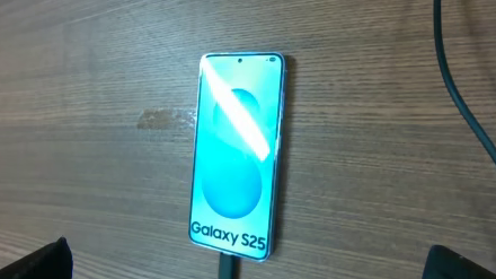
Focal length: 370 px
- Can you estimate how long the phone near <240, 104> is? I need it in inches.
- roughly 5.8 inches
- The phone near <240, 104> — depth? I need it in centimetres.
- roughly 26.9 centimetres
